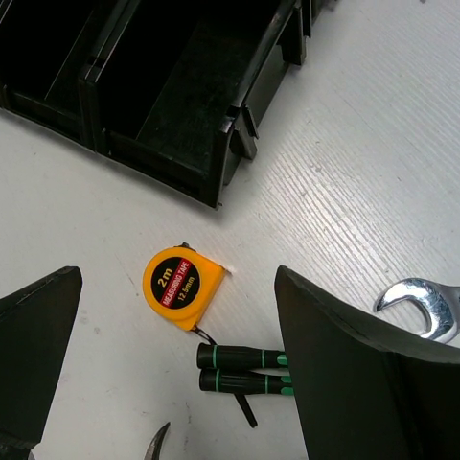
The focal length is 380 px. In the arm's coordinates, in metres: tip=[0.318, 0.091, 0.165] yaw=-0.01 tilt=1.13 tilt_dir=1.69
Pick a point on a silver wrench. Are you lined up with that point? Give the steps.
Silver wrench: pixel (436, 302)
Going straight down, the gripper lands at: (238, 298)
Gap right in the picture: about 0.135 m
Gap up in the picture: about -0.005 m
Picture right, in the arm's axes = (cos(yaw), sin(yaw)) = (cos(-0.01), sin(-0.01)) = (1.000, -0.010)
Picture up, in the arm's axes = (-sin(yaw), cos(yaw)) = (0.010, 1.000)
Move = gap right * picture right + gap up * picture up = 0.135 * (1.000, -0.010) + (-0.005) * (0.010, 1.000) = (0.135, -0.006) m
Target = tip + move = (0.318, 0.091) + (0.135, -0.006) = (0.453, 0.085) m
Distance to move = sqrt(0.135^2 + (-0.006)^2) = 0.135 m
Lined up (within 0.02 m)? 0.135 >= 0.02, so no
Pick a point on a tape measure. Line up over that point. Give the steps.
Tape measure: pixel (181, 287)
Going straight down, the gripper lands at: (238, 298)
Gap right in the picture: about -0.040 m
Gap up in the picture: about 0.009 m
Picture right, in the arm's axes = (cos(yaw), sin(yaw)) = (cos(-0.01), sin(-0.01)) = (1.000, -0.010)
Picture up, in the arm's axes = (-sin(yaw), cos(yaw)) = (0.010, 1.000)
Move = gap right * picture right + gap up * picture up = -0.040 * (1.000, -0.010) + 0.009 * (0.010, 1.000) = (-0.040, 0.009) m
Target = tip + move = (0.318, 0.091) + (-0.040, 0.009) = (0.278, 0.100) m
Distance to move = sqrt((-0.040)^2 + 0.009^2) = 0.041 m
Lined up already (within 0.02 m)? 0.041 >= 0.02, so no
